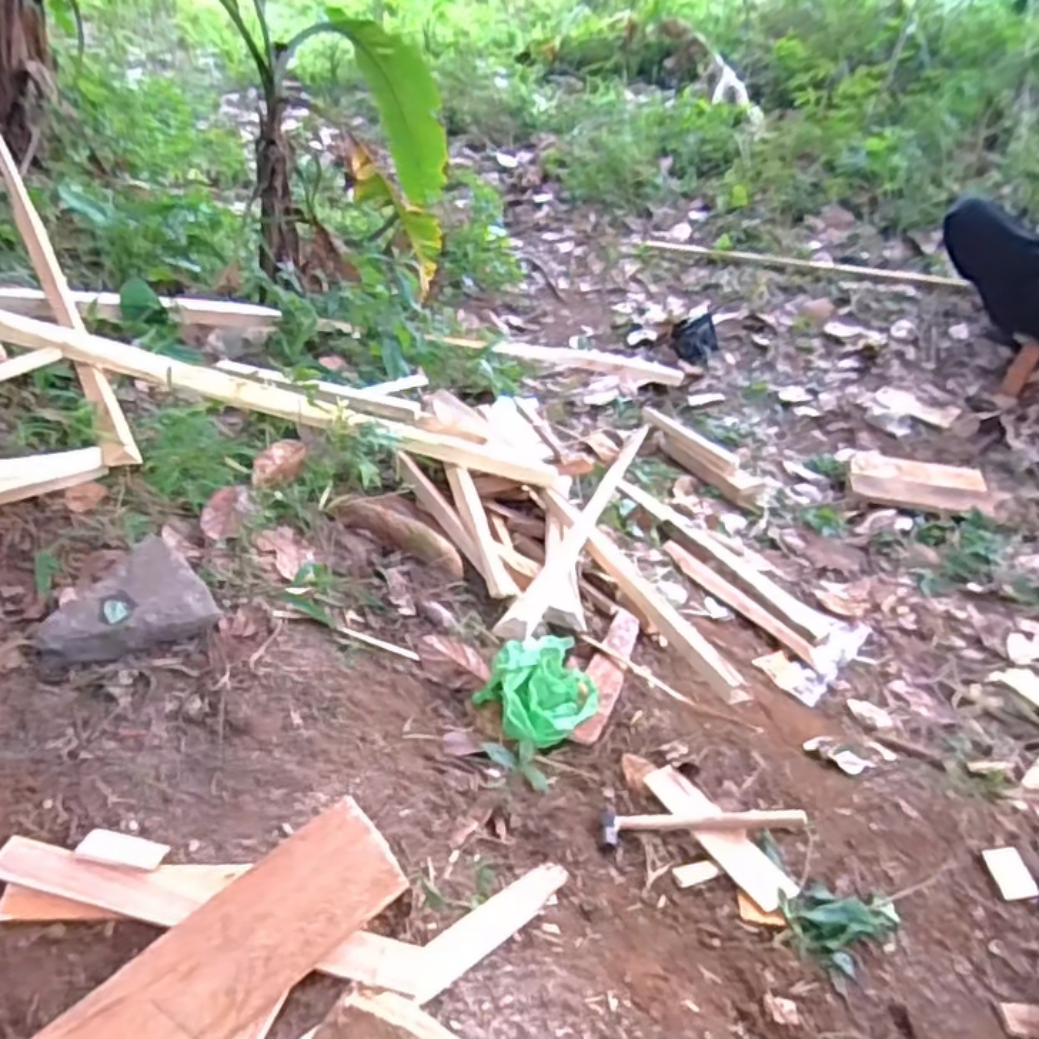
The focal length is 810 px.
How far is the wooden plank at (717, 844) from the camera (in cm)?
95.3
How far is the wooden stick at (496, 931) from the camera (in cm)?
75.7
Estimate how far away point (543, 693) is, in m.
1.01
